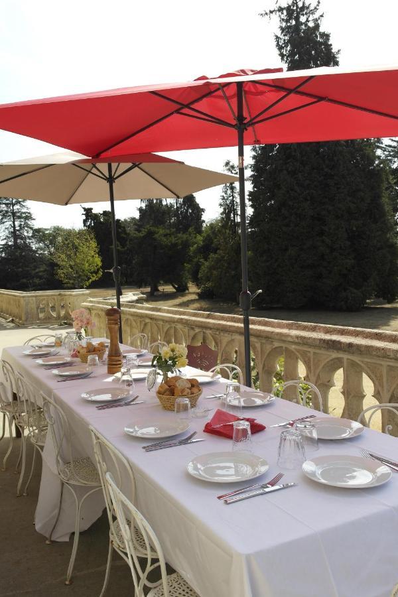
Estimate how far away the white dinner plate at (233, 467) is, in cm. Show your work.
Edge pixels: (186, 467), (269, 467)
Actual size parallel to the image plane ≈ 32.1 cm
Apparent size = 269 - 186 = 83 px
Focal length ≈ 520 px
Depth = focal length · actual size / apparent size = 520 · 32.1 / 83 = 201.1 cm
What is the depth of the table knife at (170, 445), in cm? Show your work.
Edge pixels: (143, 449), (204, 439)
Actual size parallel to the image plane ≈ 27.9 cm
Apparent size = √((204 - 143)² + (449 - 439)²) = 62 px
Depth = focal length · actual size / apparent size = 520 · 27.9 / 62 = 234.0 cm
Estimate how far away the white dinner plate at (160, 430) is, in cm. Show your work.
Edge pixels: (125, 433), (189, 426)
Actual size parallel to the image plane ≈ 32.0 cm
Apparent size = √((189 - 125)² + (433 - 426)²) = 64 px
Depth = focal length · actual size / apparent size = 520 · 32.0 / 64 = 260.0 cm
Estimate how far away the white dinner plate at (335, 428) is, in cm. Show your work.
Edge pixels: (313, 423), (364, 427)
Actual size parallel to the image plane ≈ 24.5 cm
Apparent size = √((364 - 313)² + (427 - 423)²) = 51 px
Depth = focal length · actual size / apparent size = 520 · 24.5 / 51 = 249.8 cm
